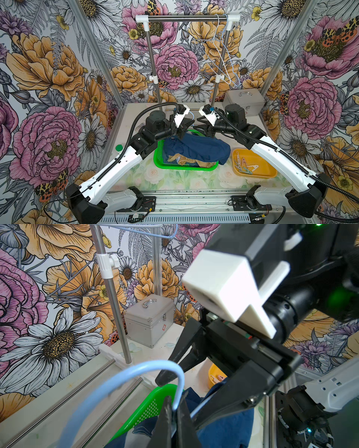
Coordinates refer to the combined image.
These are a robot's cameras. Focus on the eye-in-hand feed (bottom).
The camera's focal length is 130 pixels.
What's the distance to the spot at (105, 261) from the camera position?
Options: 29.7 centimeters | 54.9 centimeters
29.7 centimeters
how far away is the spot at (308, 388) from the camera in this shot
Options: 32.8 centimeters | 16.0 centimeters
32.8 centimeters
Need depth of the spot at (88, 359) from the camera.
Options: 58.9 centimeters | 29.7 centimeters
58.9 centimeters
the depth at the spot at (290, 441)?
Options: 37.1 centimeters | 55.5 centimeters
37.1 centimeters
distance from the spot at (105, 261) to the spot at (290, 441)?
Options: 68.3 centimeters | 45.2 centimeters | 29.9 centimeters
68.3 centimeters
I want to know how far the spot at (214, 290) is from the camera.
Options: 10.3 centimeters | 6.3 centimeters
6.3 centimeters
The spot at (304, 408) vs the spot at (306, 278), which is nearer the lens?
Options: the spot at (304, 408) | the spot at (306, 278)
the spot at (306, 278)
